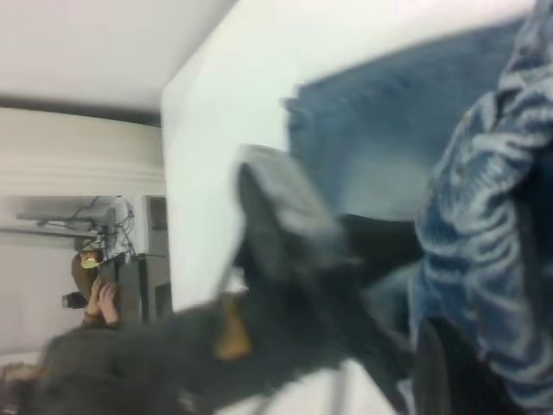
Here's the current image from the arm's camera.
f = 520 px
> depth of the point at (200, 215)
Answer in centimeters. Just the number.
83.7
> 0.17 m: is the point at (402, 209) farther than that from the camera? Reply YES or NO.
YES.
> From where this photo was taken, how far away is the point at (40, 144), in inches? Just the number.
35.3
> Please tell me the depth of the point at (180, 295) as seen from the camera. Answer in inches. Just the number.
38.4
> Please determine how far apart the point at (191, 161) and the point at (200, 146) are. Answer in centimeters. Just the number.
5.4
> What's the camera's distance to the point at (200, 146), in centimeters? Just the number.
82.1
